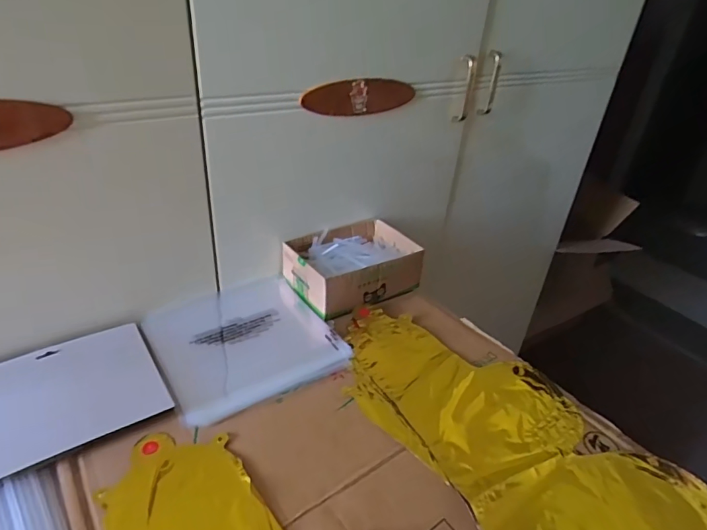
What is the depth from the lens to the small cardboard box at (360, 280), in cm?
70.8
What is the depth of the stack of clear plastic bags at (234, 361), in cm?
60.8
